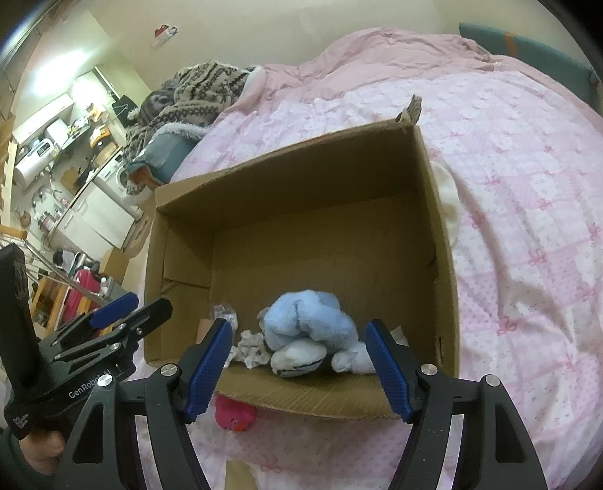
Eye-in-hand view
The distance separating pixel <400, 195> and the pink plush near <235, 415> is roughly 276 millimetres.
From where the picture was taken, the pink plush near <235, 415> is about 179 millimetres away.
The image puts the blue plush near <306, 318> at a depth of 155 millimetres.
